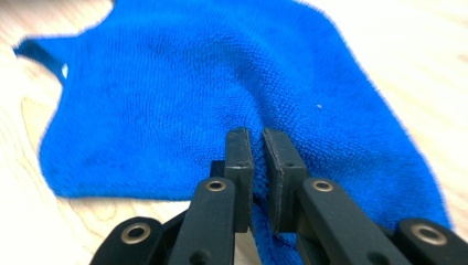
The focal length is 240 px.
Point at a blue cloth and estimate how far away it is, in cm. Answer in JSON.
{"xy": [190, 69], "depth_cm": 13.5}
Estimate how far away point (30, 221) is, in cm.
11.0
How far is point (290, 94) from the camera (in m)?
0.111
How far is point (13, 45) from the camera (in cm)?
16.9
